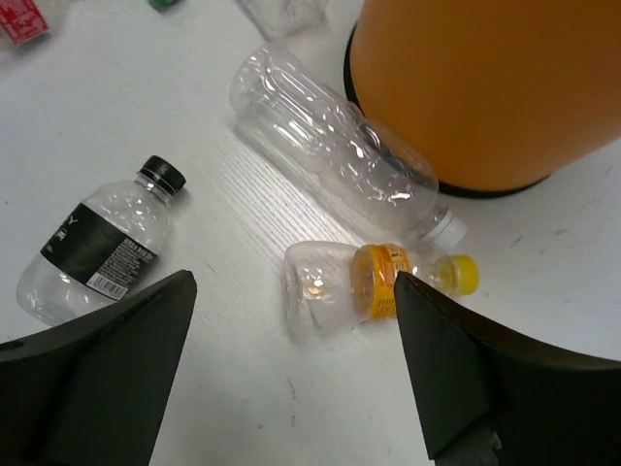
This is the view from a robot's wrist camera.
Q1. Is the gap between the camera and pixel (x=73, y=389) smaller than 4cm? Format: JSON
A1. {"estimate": false}

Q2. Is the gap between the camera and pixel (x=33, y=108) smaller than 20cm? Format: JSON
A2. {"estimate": false}

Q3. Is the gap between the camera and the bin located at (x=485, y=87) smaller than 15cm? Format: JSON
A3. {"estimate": false}

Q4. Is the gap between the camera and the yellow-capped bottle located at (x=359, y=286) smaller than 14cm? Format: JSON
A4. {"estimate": false}

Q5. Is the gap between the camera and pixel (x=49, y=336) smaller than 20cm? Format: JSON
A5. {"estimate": true}

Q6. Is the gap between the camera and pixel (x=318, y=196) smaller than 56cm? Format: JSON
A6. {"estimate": true}

